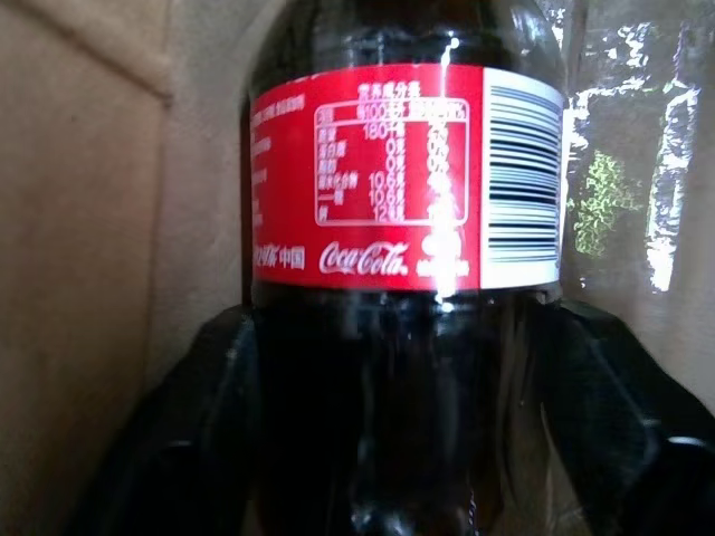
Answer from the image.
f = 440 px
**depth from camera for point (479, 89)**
About 6.6 cm

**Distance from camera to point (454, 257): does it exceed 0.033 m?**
Yes

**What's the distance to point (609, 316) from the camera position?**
About 7.5 cm

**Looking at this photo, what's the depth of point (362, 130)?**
About 6.6 cm

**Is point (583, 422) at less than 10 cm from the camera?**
Yes

